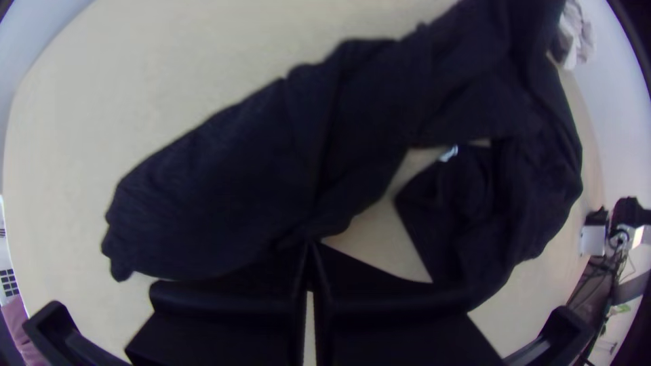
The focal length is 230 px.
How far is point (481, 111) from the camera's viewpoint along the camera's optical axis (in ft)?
0.445

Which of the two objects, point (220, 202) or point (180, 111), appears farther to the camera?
point (180, 111)

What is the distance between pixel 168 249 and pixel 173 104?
0.347ft

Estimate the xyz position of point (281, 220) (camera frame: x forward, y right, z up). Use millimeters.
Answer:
(128, -16, -18)

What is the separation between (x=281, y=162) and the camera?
123 millimetres

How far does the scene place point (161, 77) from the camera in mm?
149

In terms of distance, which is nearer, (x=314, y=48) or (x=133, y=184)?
(x=133, y=184)

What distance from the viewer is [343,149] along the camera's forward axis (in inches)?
4.99

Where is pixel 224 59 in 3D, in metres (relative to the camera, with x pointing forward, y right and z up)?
(0.153, -0.065, 0.099)

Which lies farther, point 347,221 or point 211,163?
point 347,221

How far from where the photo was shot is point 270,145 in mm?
121

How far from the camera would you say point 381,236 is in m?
0.149

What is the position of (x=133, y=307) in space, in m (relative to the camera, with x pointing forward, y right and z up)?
(0.131, -0.142, -0.097)

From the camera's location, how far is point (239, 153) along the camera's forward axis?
120 millimetres

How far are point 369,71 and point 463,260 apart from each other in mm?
129

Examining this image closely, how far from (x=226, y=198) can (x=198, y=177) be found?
0.020 m

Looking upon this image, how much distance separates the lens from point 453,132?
0.461 feet

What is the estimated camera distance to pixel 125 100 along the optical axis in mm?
145

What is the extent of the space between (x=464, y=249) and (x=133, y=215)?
21.2 cm

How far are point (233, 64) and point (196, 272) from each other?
0.148 m

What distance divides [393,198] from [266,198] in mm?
84
